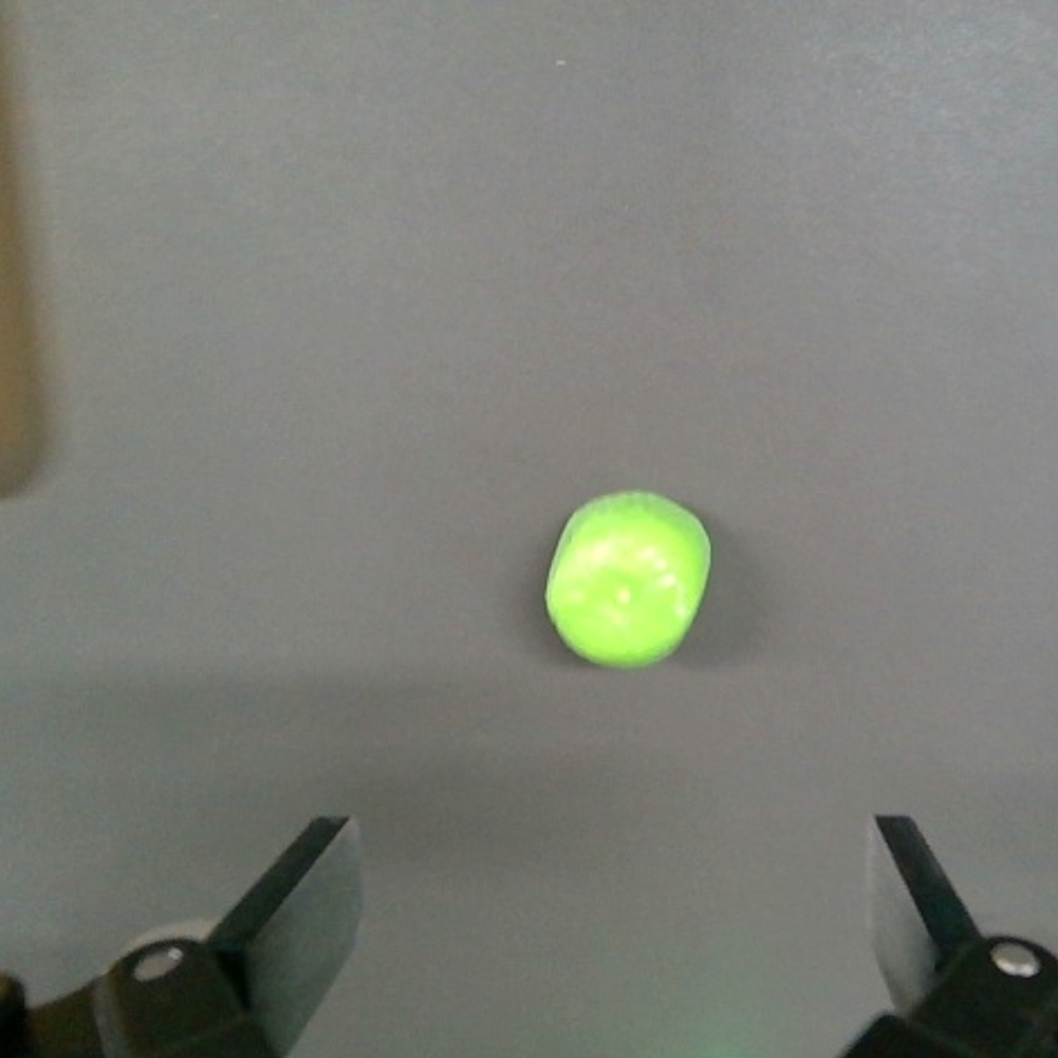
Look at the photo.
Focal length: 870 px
Does the apple located at column 626, row 579 surpass 50 mm in width? (Y/N) Y
The apple located at column 626, row 579 is how far from the camera? I need it in millimetres. Roughly is fine. 350 mm
